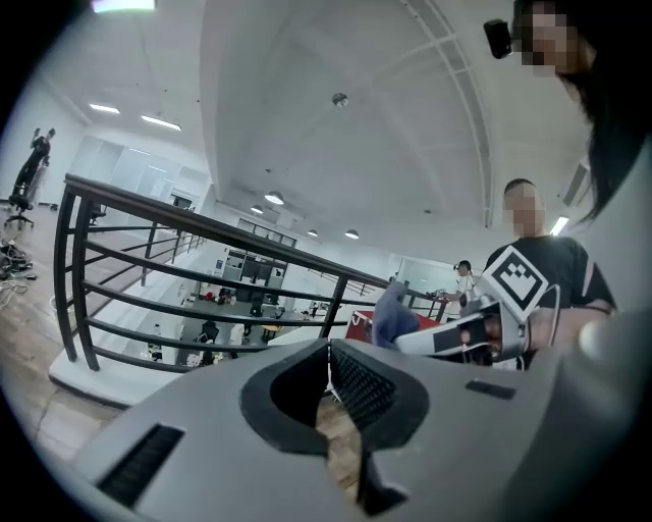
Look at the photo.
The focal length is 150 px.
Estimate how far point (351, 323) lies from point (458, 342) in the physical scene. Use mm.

967 mm.

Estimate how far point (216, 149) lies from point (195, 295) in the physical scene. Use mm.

7601 mm.

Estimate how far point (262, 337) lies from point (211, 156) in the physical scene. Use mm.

6315 mm.

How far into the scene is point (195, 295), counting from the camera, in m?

6.388 m.

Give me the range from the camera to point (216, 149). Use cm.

194.7 cm.

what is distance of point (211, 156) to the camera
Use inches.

85.2 in.

